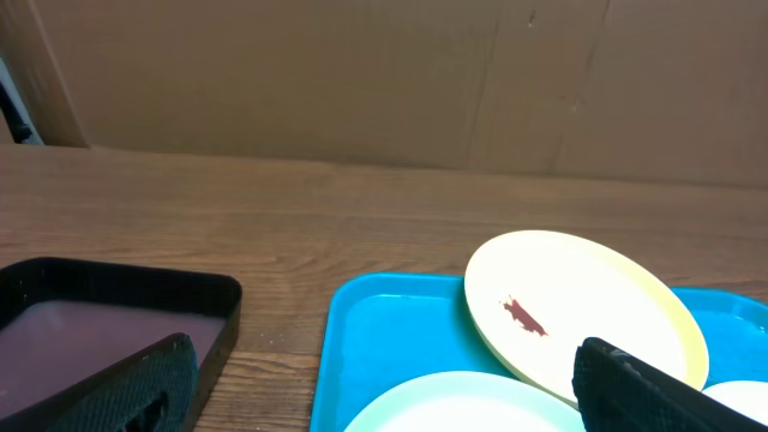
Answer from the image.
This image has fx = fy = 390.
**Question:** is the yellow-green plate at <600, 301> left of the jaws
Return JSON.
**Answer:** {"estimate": false}

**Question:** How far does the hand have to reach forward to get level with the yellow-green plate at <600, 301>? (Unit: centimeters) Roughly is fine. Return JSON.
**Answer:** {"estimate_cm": 21}

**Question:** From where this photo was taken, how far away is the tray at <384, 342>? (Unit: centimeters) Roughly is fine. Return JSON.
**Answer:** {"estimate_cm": 31}

